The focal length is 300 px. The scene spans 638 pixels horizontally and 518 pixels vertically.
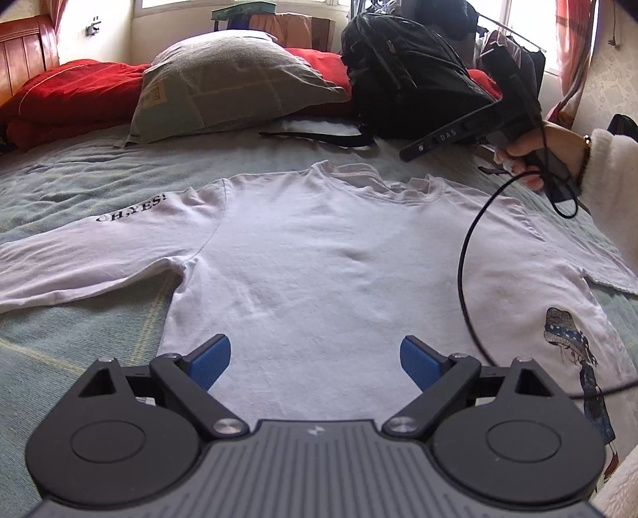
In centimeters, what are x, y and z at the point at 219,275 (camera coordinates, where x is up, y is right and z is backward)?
(-0.5, -7.5, -22.2)

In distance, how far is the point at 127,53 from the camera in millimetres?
1536

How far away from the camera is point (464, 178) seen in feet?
1.488

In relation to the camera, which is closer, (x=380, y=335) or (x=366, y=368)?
(x=366, y=368)

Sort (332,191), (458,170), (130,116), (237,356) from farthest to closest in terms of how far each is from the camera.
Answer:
(130,116)
(458,170)
(332,191)
(237,356)

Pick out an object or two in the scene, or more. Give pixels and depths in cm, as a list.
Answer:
- pillow (235,83): 48.5 cm

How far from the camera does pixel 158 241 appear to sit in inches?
9.65

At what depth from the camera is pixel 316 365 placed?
17.6cm

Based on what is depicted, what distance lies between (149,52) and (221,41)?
191.1 cm

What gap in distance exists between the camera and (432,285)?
0.789 feet

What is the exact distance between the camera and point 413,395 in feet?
0.543

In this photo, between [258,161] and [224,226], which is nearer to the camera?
[224,226]

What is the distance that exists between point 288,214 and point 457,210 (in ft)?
0.712

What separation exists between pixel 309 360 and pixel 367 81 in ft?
1.831

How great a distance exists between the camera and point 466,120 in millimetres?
242

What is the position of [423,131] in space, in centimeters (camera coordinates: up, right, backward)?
(29.4, 23.0, -55.7)

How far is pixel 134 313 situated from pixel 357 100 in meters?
0.579

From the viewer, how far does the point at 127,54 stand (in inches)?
60.76
